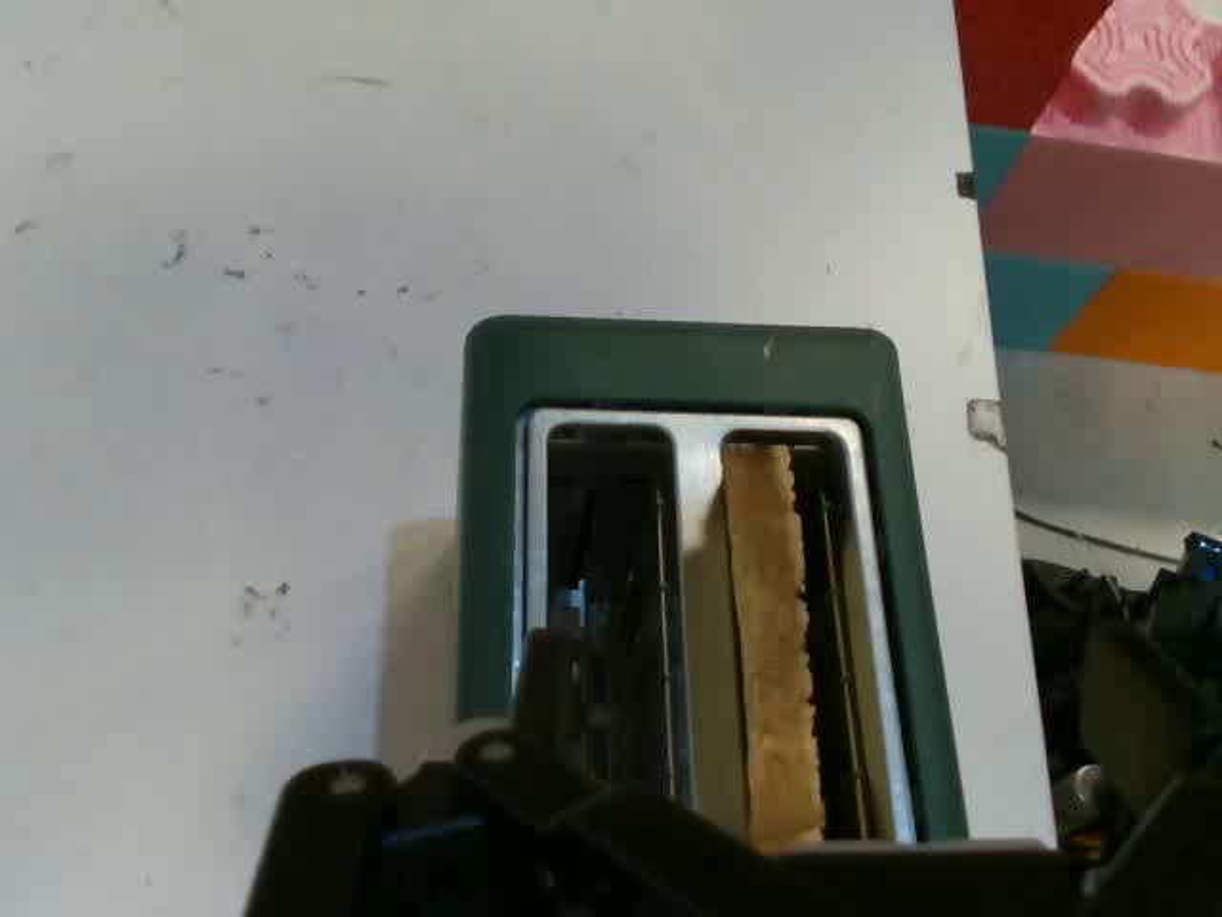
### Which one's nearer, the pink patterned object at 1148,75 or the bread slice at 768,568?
bread slice

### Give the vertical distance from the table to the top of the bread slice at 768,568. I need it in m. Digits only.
0.208

